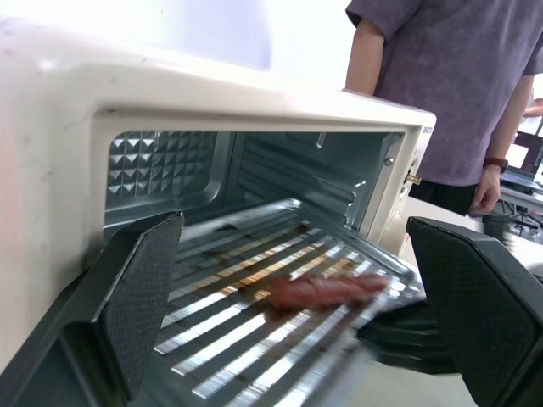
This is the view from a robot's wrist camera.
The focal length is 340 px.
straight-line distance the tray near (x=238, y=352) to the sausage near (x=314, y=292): 6 centimeters.
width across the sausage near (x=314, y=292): 2 centimeters.
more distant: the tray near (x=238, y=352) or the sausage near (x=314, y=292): The sausage.
